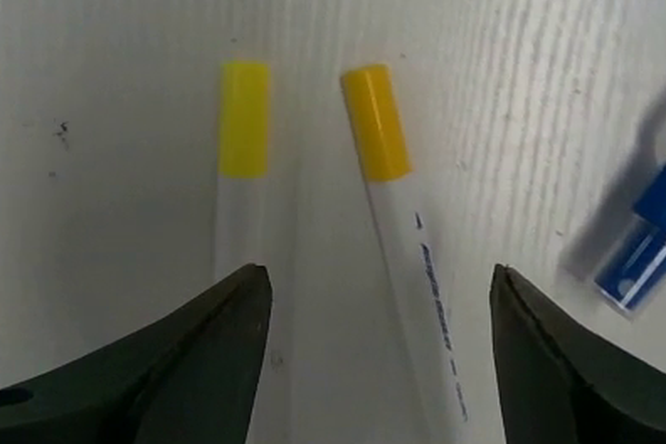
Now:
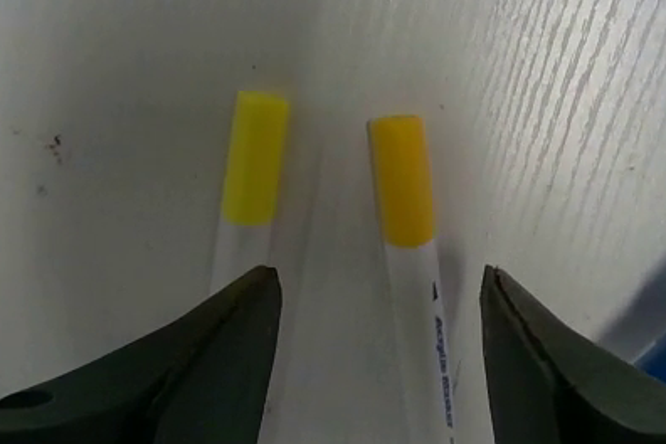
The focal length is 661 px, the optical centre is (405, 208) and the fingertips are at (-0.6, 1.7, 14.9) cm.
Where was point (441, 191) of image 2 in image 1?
[413, 130]
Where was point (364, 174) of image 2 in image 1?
[342, 120]
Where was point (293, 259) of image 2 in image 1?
[287, 206]
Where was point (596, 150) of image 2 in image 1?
[544, 79]
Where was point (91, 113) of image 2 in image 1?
[92, 99]
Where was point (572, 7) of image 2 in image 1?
out of view
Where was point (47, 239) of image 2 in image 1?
[61, 220]
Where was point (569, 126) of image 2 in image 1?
[517, 60]
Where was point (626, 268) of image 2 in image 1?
[587, 179]
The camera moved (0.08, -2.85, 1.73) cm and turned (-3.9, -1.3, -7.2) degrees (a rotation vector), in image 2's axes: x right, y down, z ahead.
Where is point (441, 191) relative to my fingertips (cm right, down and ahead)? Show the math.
Same point in image 1: (413, 130)
Lens distortion: small
With the camera's turn undone = (413, 130) rotated by (3.9, 1.3, 7.2) degrees = (441, 87)
Disparity in y = 87 - 191 = -104 px
Pixels from centre = 87 - 208 = -121 px
Depth = (focal length · move down - pixels from centre · move ahead) / disparity = (661 · (-2.85) - (-121) · 1.73) / (-104) = (-1883.85 - (-209.33)) / (-104) = -1674.52 / (-104) = 16.1 cm
Right of the camera = (x - centre x) · depth / focal length = (441 - 405) · 16.1 / 661 = 0.9 cm
Down from the camera = (y - centre y) · depth / focal length = (191 - 208) · 16.1 / 661 = -0.4 cm
From the fingertips = (right, down, depth) - fingertips = (0.9, -0.4, 16.1) - (-0.6, 1.7, 14.9) = (1.5, -2.1, 1.2) cm
If I closed now, would that point be between the fingertips? no
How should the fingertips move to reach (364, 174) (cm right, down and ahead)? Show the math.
Same point in image 1: (342, 120)
Lens distortion: small
With the camera's turn undone = (342, 120) rotated by (3.9, 1.3, 7.2) degrees = (371, 68)
Disparity in y = 68 - 174 = -106 px
Pixels from centre = 68 - 208 = -140 px
Depth = (focal length · move down - pixels from centre · move ahead) / disparity = (661 · (-2.85) - (-140) · 1.73) / (-106) = (-1883.85 - (-242.2)) / (-106) = -1641.65 / (-106) = 15.5 cm
Right of the camera = (x - centre x) · depth / focal length = (364 - 405) · 15.5 / 661 = -1.0 cm
Down from the camera = (y - centre y) · depth / focal length = (174 - 208) · 15.5 / 661 = -0.8 cm
From the fingertips = (right, down, depth) - fingertips = (-1.0, -0.8, 15.5) - (-0.6, 1.7, 14.9) = (-0.4, -2.5, 0.6) cm
If I closed now, would that point be between the fingertips? no
